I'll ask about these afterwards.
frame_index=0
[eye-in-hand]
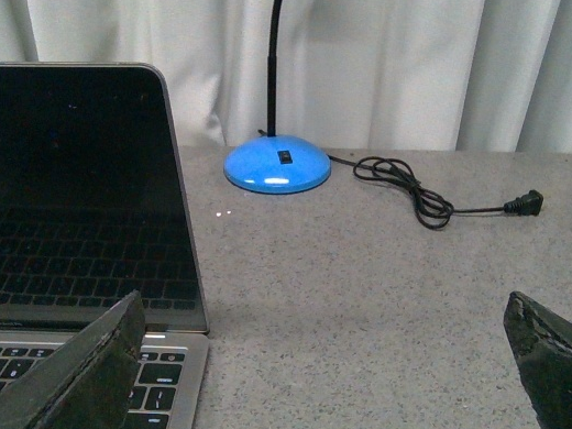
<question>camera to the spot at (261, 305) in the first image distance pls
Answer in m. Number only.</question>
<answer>0.376</answer>
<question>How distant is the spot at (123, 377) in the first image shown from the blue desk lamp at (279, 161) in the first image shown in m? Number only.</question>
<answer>0.478</answer>
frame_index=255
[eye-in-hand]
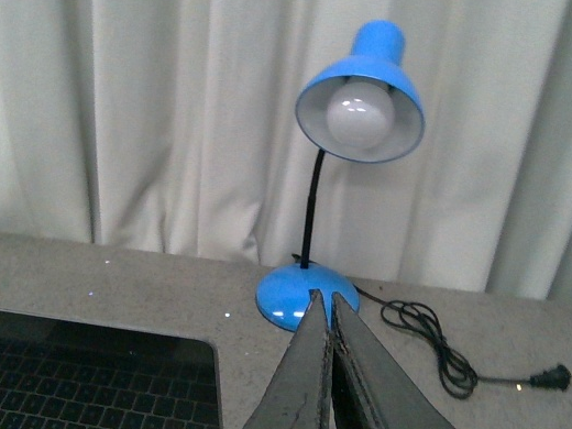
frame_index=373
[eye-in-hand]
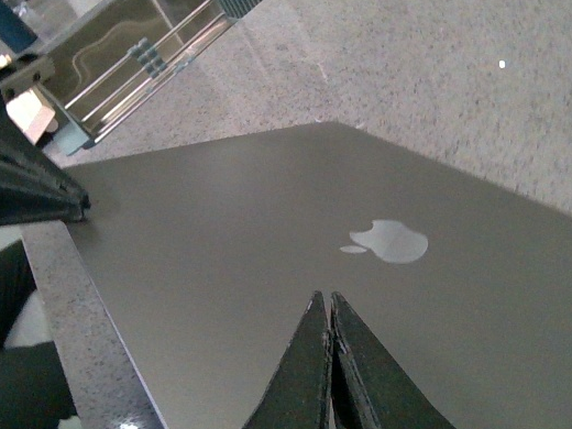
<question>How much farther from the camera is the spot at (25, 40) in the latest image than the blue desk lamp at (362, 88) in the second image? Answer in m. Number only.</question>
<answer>0.560</answer>
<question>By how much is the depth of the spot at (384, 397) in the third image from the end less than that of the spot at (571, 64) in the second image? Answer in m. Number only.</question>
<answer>0.244</answer>
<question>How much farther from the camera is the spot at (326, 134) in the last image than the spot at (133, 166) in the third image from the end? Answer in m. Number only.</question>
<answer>0.103</answer>
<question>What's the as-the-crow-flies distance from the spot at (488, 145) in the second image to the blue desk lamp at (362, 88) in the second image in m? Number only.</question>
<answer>0.278</answer>
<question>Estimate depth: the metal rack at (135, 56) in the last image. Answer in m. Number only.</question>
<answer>0.711</answer>
